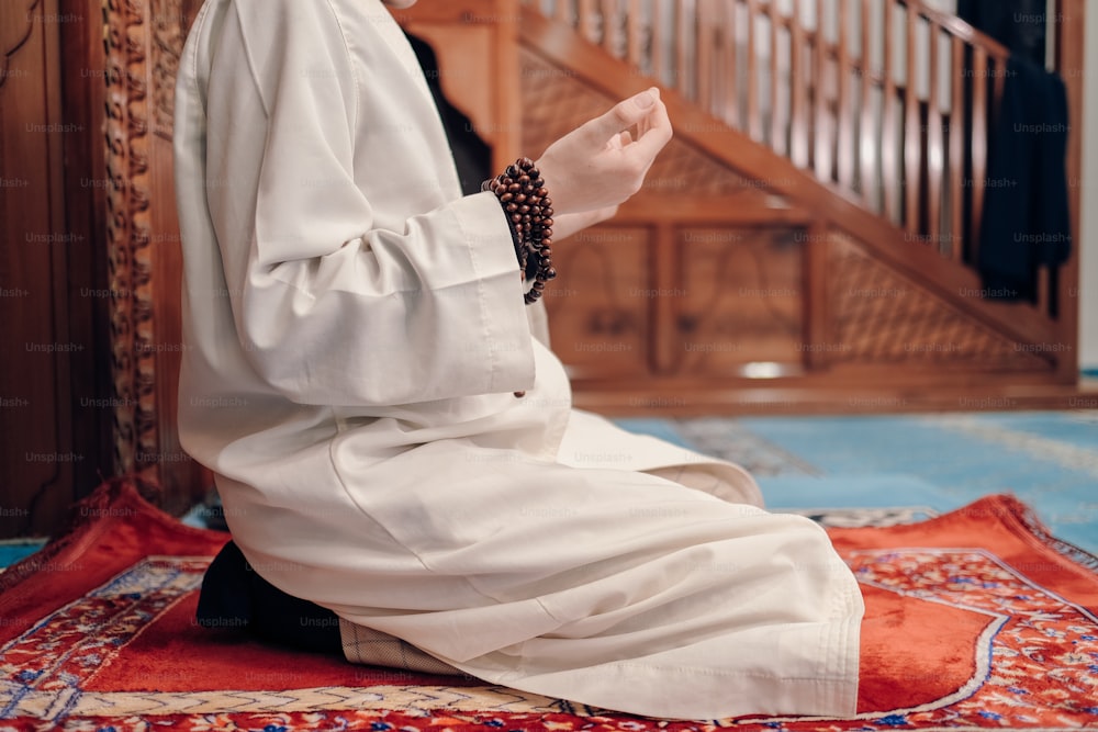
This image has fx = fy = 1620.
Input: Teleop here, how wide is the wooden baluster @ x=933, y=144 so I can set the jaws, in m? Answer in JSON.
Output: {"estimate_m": 0.05}
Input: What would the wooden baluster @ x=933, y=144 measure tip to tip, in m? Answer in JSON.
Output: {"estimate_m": 0.65}
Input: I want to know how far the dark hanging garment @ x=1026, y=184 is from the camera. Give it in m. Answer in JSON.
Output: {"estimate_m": 4.63}
